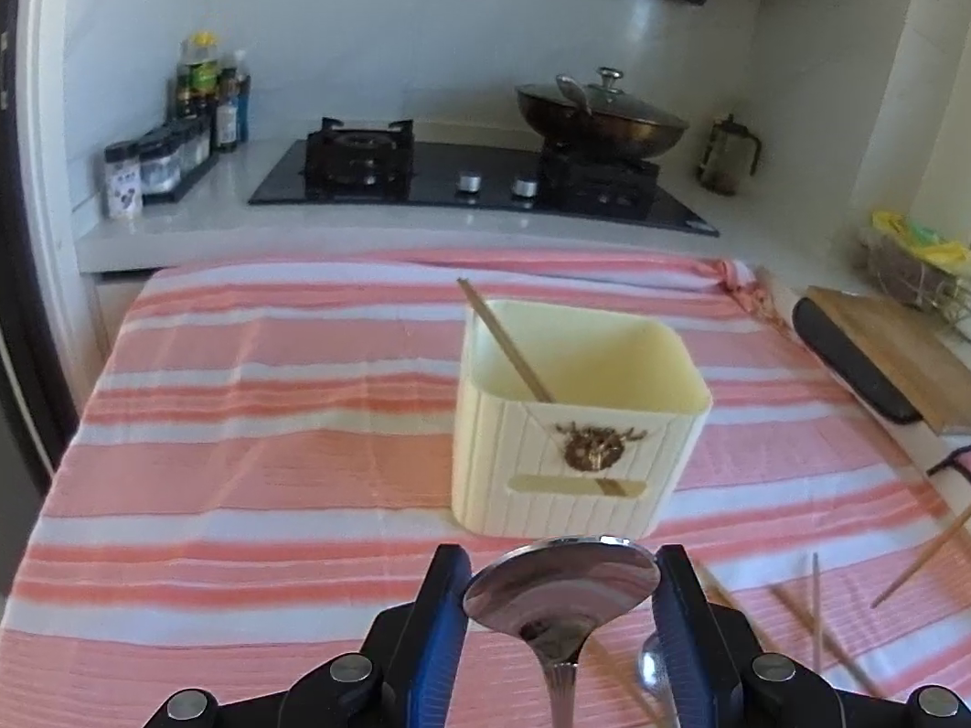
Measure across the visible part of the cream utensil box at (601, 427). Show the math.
Actual span ~ 15.4 cm
Edges: (456, 413), (697, 437)
Span in the image = sqrt((697 - 456)**2 + (437 - 413)**2) = 242 px
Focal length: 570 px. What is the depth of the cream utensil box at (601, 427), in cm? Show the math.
Distance = focal length * actual span / span in the image = 570 * 15.4 / 242 = 36.3 cm
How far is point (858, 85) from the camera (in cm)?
81.9
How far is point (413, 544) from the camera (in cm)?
37.5
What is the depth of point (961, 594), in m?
0.42
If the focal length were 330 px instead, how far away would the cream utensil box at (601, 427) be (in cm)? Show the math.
Distance = focal length * actual span / span in the image = 330 * 15.4 / 242 = 21.0 cm
